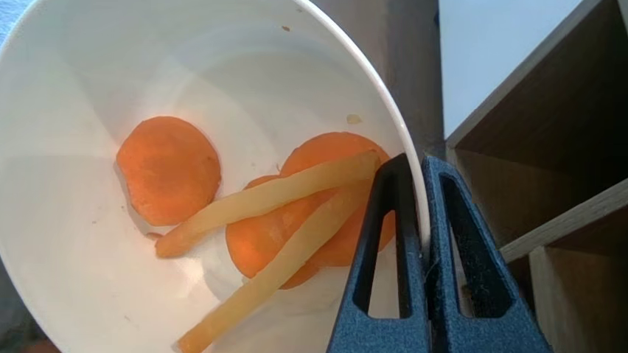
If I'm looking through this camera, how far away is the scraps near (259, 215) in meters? 0.157 m.
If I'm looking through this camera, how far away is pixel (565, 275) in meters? 0.382 m.
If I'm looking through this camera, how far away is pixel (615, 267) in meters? 0.391 m.
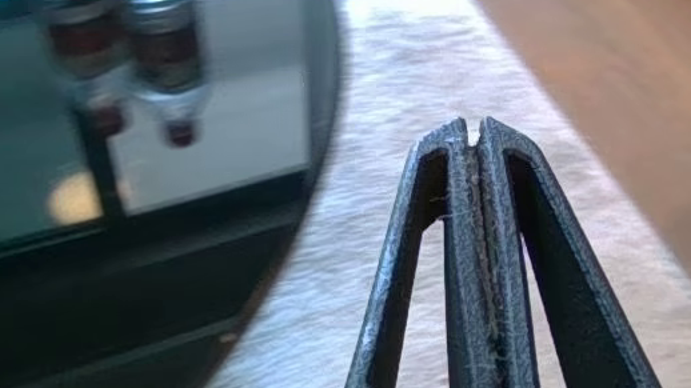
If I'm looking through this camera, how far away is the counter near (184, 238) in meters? 0.478 m.
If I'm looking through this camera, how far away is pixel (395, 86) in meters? 1.245 m.
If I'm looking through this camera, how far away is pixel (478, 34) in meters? 1.335 m.
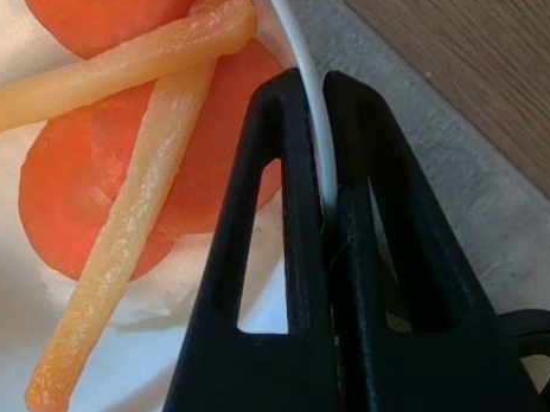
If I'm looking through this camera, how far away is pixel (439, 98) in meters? 0.769 m.
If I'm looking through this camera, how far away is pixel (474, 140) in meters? 0.785 m.
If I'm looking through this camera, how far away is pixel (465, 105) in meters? 0.774 m.
